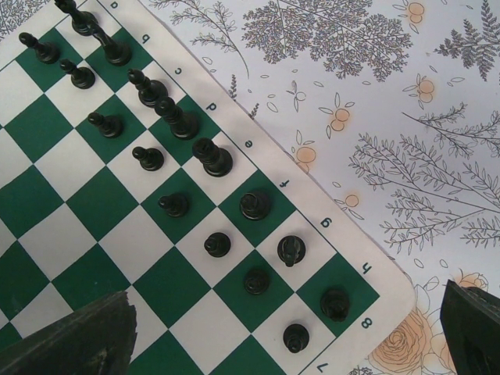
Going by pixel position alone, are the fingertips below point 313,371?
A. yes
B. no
B.
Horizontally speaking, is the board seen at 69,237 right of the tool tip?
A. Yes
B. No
B.
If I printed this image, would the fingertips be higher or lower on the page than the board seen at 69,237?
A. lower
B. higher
A.
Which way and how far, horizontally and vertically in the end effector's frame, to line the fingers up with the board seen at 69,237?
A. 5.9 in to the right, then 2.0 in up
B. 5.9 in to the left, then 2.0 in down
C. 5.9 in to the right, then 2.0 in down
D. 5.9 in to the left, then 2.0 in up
B.
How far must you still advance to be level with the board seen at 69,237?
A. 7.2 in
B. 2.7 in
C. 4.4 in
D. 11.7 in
C.
